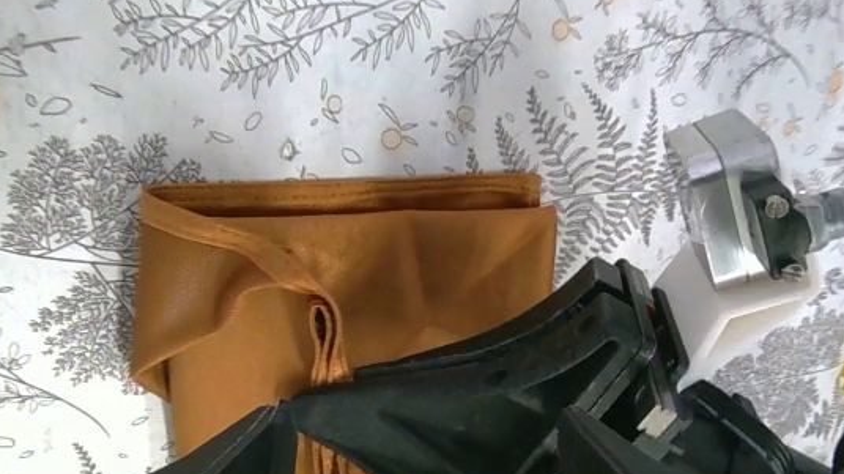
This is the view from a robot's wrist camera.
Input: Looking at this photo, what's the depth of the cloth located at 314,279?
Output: 9.2 inches
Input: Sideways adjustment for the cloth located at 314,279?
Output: left: 1.5 inches
